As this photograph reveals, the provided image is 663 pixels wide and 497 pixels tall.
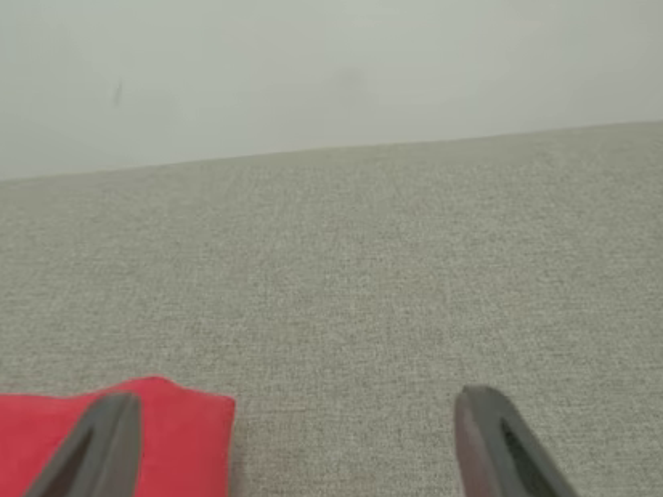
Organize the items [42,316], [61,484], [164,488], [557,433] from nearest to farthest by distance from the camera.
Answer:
[61,484] → [164,488] → [557,433] → [42,316]

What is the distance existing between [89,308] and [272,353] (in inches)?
3.41

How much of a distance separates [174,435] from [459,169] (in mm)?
258

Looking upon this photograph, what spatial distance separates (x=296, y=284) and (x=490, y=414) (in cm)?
22.8

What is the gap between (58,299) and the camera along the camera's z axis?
33.3 centimetres

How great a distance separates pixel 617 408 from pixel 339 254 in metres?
0.141

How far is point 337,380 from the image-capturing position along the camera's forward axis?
271 millimetres

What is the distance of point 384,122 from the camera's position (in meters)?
0.639

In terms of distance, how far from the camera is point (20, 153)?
654 mm

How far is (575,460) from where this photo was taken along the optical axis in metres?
0.232

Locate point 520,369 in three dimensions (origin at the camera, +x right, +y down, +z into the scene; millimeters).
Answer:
(65, 41, 269)

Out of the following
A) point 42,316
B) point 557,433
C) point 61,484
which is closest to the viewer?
point 61,484

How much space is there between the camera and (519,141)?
0.467 m

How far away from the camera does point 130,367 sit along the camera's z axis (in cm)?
28.7

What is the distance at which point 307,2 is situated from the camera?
601 millimetres

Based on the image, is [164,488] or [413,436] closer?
[164,488]

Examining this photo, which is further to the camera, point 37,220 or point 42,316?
point 37,220

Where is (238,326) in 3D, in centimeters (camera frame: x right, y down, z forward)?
(-3.6, 3.0, 30.4)

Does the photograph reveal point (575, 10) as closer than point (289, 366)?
No

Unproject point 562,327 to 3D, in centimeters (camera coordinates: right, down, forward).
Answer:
(8.4, 2.9, 28.8)

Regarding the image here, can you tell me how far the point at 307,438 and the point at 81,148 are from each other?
46.9 centimetres

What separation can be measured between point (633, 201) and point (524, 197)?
4.9 cm

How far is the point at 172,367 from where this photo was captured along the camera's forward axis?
0.285 meters
